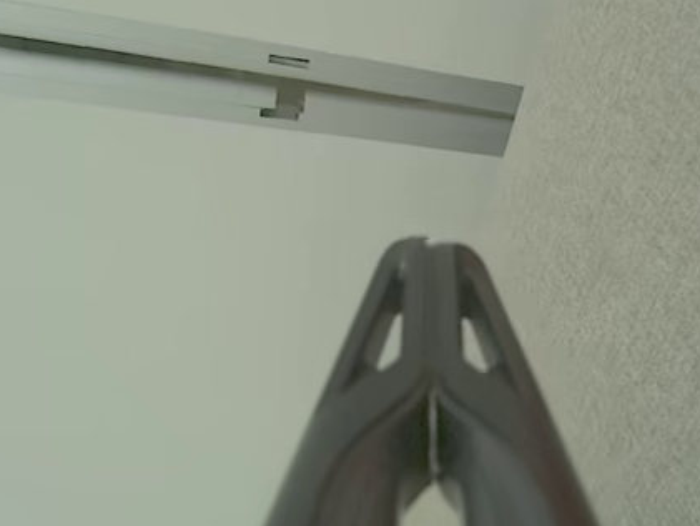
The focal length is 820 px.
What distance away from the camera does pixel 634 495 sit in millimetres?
260

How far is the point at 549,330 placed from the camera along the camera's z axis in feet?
1.116

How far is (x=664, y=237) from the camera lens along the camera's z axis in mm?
253

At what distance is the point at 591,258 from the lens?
0.306m

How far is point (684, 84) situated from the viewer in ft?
0.820
